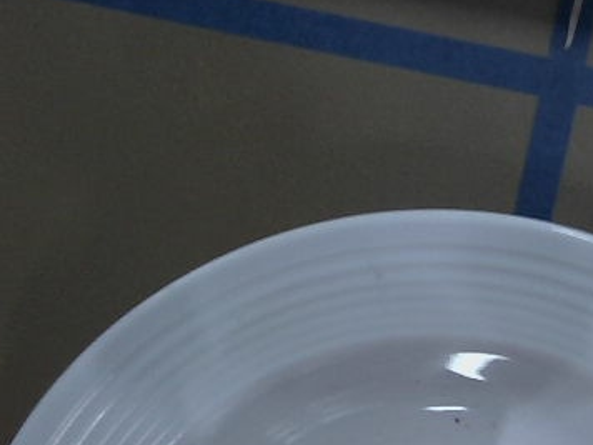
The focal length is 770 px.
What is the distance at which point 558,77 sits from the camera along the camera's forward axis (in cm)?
19.6

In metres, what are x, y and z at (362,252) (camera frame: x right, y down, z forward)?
(0.014, 0.006, 0.165)

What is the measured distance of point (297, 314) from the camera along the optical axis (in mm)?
169

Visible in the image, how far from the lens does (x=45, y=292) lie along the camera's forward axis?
8.19 inches

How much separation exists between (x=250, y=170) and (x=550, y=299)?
8.3 centimetres

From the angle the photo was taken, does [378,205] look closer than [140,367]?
No

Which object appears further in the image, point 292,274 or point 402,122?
point 402,122

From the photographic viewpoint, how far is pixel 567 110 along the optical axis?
0.195 m

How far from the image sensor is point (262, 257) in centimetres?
16.6

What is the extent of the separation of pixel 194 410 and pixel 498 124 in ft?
0.339

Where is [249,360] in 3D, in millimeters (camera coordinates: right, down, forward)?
(-10, 31, 172)

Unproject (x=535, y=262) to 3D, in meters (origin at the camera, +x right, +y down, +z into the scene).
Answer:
(0.051, 0.008, 0.162)

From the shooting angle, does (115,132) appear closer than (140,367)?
No

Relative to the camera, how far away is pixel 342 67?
0.201 meters

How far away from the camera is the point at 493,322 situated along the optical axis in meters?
0.167

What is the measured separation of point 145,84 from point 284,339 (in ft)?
0.257

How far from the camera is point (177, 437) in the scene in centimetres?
17.5

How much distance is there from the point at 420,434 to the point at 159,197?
90 mm

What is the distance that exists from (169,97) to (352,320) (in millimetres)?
78

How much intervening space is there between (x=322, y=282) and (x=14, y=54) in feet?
0.340

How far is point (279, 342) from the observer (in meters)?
0.171
